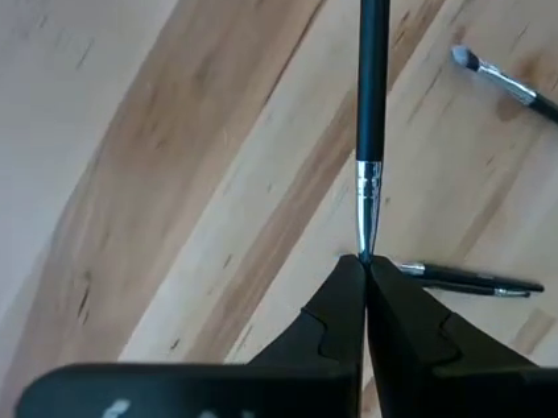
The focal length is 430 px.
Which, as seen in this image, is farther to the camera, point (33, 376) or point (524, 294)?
point (524, 294)

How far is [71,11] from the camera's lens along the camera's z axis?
5.44 inches

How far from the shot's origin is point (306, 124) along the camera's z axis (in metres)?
0.173

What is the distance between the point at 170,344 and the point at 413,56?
162 millimetres

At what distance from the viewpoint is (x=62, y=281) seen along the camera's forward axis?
16.7 cm

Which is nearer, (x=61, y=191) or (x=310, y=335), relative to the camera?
(x=310, y=335)

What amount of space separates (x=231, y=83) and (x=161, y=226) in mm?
60

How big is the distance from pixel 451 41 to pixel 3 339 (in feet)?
0.700

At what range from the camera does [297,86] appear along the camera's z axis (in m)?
0.166

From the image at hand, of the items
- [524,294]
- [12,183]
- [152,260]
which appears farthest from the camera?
[524,294]

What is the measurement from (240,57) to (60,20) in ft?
0.184

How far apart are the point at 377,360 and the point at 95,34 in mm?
129

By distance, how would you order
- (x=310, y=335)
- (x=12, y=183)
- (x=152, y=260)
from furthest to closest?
1. (x=152, y=260)
2. (x=12, y=183)
3. (x=310, y=335)

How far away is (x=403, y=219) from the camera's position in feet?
0.672

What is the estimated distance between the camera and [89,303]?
17.3cm

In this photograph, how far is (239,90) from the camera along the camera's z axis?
0.527 ft

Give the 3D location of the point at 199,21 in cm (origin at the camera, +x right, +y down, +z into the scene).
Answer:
(-2.6, -6.4, 14.9)

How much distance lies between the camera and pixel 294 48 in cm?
16.1

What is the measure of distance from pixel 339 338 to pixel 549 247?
242mm

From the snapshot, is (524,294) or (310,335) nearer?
(310,335)

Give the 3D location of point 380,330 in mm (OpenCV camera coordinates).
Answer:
(21, 25, 85)

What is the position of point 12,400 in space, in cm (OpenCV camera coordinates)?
(-10.1, 7.4, 17.8)

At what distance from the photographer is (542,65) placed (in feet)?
0.647
